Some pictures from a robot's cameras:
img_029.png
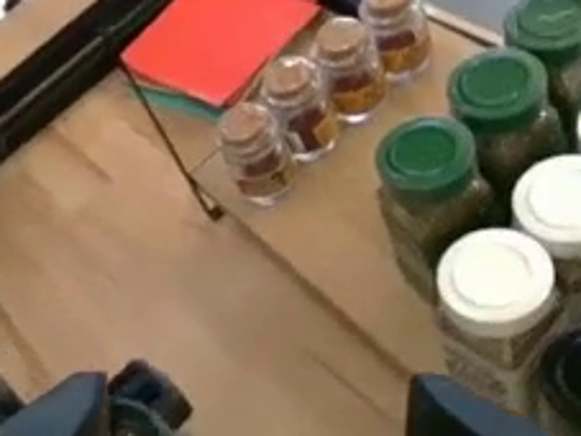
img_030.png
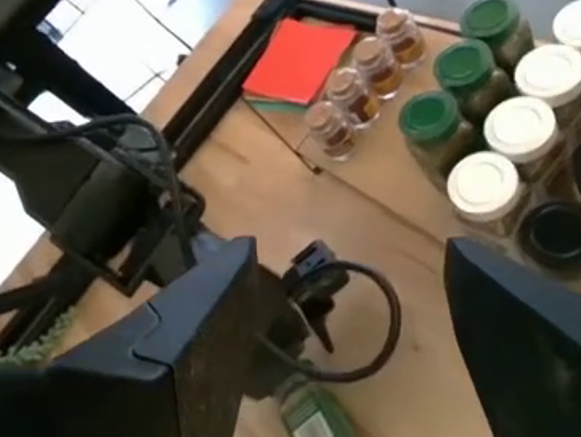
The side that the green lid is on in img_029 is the right.
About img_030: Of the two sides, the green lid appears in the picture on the right.
